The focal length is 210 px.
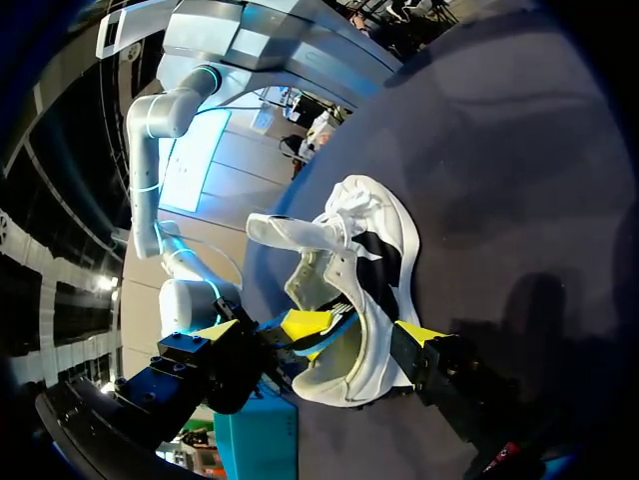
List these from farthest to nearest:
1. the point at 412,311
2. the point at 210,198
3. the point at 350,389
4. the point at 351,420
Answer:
the point at 210,198, the point at 351,420, the point at 412,311, the point at 350,389

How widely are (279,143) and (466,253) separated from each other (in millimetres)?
3103

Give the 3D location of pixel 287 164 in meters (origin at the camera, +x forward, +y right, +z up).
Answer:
(2.842, -0.437, 1.146)

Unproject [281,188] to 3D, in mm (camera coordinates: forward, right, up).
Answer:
(2699, -484, 745)

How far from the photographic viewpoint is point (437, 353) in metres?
0.062

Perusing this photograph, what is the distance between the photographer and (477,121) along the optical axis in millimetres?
166

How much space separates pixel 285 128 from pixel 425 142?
2.917 m

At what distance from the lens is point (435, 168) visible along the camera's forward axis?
22.1cm

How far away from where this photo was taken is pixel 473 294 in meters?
0.154

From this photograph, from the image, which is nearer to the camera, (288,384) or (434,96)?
(288,384)

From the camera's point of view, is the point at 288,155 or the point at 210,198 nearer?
the point at 210,198

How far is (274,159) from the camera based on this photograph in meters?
2.739

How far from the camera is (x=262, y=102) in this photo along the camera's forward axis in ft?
7.345

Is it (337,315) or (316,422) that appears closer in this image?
(337,315)

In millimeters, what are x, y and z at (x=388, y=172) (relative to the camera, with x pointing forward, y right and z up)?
(296, 108, 110)

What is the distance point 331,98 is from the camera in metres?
0.713

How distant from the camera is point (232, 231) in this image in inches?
85.47

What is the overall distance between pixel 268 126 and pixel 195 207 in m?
1.696

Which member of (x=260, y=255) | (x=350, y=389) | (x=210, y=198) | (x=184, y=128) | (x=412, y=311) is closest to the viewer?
(x=350, y=389)

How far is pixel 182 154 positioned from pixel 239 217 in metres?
0.966

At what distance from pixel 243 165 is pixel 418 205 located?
2655 millimetres

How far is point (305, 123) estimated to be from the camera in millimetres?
2417

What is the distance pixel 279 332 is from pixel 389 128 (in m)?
0.350
